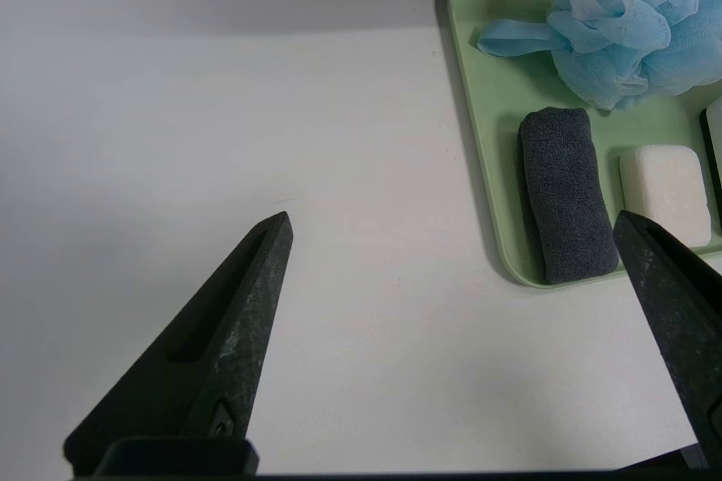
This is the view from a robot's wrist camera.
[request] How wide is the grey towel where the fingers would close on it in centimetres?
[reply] 4.9 cm
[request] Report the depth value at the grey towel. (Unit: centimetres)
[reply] 30.6 cm
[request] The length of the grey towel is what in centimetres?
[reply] 12.6 cm
